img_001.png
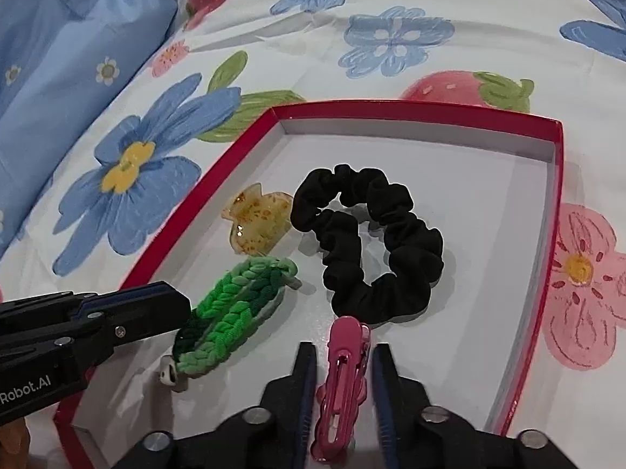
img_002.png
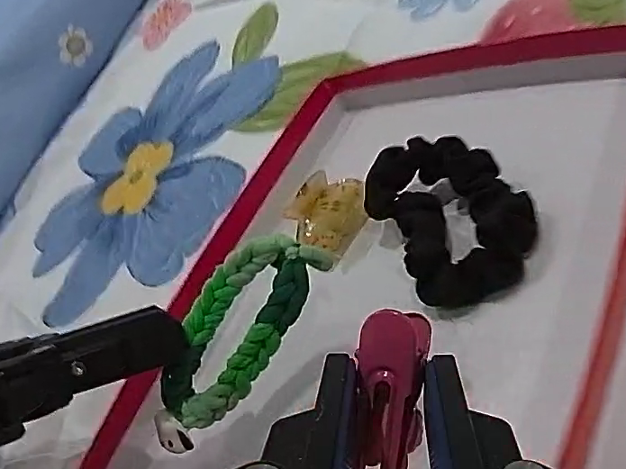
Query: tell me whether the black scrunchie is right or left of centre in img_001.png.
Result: Right.
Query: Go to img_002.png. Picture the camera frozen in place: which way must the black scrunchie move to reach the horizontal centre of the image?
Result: Left.
